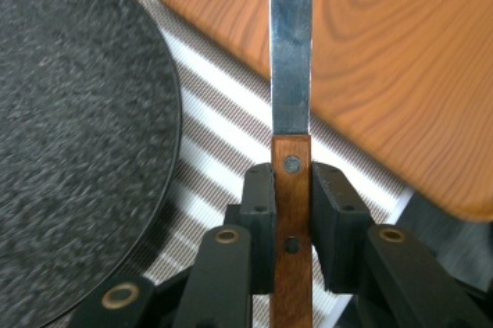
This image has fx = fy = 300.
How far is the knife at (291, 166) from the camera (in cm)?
8.7
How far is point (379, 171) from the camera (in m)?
0.175
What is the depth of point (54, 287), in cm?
13.6
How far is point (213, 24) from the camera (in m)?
0.180
